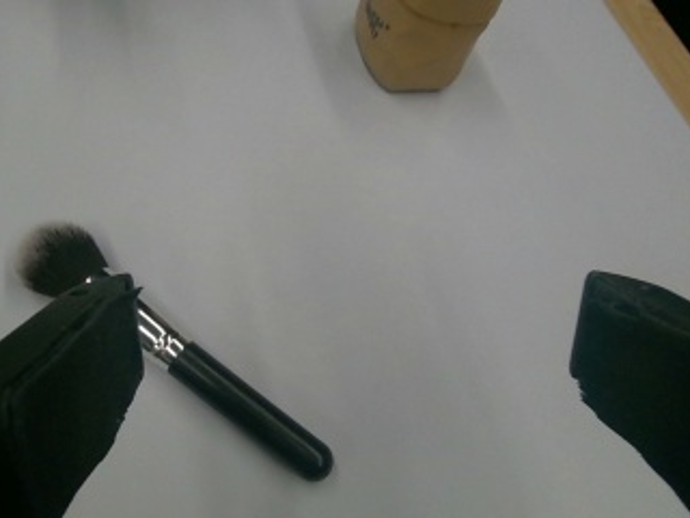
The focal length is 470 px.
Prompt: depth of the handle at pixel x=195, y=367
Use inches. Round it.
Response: about 8 in

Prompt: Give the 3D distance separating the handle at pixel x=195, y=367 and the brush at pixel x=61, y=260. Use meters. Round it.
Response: about 0.07 m

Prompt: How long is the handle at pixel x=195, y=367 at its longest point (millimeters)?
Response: about 77 mm

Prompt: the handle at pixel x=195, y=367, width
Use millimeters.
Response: about 14 mm

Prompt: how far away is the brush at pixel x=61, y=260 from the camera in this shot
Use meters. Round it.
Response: about 0.20 m

